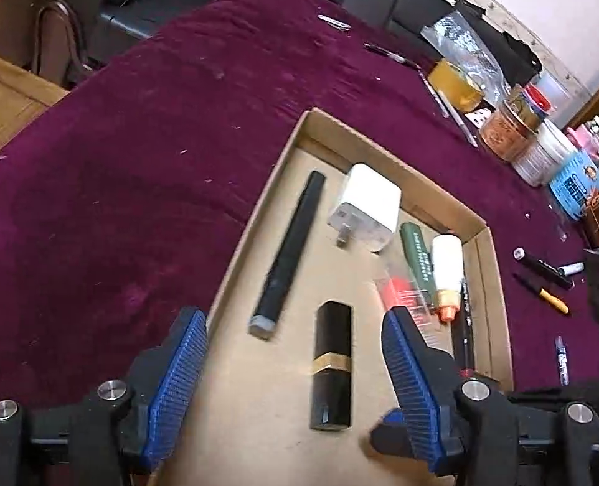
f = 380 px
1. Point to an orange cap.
447,313
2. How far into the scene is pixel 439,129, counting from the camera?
Around 503 millimeters
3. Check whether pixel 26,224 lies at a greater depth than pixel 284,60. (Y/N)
N
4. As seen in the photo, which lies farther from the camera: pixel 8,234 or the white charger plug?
The white charger plug
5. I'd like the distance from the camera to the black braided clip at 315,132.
I can't find the black braided clip in this picture.
